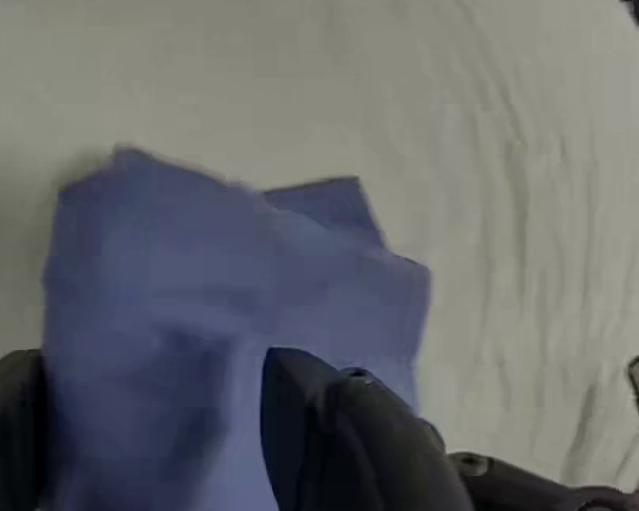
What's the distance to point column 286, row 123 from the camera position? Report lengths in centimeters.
25.8 centimeters
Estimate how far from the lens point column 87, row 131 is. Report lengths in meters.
0.191 meters
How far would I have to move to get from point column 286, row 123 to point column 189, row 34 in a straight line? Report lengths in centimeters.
7.7 centimeters
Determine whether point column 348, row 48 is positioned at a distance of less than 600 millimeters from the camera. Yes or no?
Yes
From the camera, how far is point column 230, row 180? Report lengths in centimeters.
23.5 centimeters
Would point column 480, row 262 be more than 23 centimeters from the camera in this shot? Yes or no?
Yes
